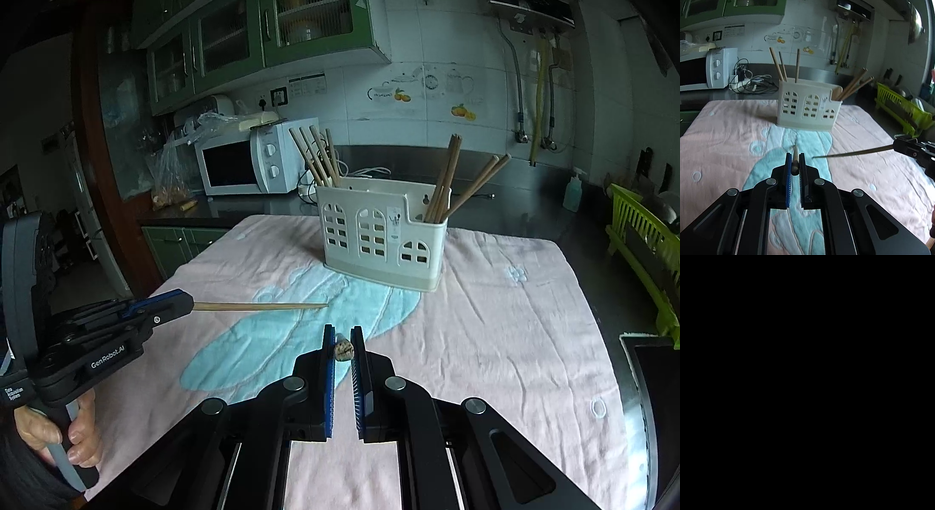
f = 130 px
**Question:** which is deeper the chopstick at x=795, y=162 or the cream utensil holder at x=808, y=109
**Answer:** cream utensil holder

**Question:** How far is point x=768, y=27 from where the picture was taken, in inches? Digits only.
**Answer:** 28.6

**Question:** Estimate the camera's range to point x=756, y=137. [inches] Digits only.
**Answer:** 12.7

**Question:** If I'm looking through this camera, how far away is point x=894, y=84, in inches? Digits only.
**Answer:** 35.5

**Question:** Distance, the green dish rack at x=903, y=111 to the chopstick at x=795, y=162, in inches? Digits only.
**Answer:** 30.6

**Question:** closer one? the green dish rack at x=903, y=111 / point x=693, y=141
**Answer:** point x=693, y=141

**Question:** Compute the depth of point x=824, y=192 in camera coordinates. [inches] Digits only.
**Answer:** 2.8

